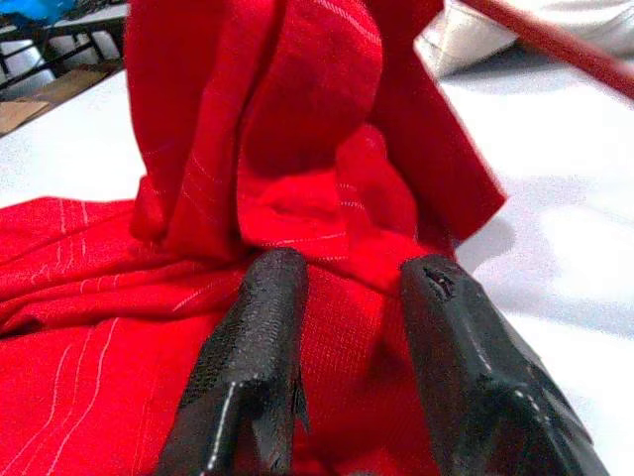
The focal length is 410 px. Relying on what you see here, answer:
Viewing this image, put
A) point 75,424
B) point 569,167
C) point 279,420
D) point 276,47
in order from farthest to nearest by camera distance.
point 569,167 → point 75,424 → point 276,47 → point 279,420

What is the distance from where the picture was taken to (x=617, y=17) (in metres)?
0.306

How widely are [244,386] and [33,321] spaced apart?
0.167m

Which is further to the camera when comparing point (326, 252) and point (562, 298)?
point (562, 298)

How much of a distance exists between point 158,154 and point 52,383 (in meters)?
0.088

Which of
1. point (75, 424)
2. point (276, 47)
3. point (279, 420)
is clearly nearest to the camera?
point (279, 420)

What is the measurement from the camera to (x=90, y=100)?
52.8cm

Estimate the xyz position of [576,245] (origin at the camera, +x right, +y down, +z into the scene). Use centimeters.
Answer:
(11.8, 0.4, 18.5)

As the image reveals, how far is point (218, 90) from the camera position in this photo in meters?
0.103

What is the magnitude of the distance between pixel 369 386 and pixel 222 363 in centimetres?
5.2

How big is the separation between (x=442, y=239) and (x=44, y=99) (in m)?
1.246

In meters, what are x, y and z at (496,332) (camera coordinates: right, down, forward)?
(0.028, 0.015, 0.064)

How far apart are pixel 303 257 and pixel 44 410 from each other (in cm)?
10.6

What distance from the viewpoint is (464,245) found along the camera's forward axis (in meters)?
0.199

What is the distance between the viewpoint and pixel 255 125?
0.343ft

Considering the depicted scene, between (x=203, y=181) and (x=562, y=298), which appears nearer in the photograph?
(x=203, y=181)

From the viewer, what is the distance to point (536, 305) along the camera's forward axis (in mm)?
166

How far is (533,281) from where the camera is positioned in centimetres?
17.6

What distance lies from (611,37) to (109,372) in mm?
402

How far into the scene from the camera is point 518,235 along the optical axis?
0.645 ft

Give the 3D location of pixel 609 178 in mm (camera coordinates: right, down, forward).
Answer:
(155, -31, 215)

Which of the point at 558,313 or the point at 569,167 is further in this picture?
the point at 569,167

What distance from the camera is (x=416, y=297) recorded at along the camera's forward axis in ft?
0.270
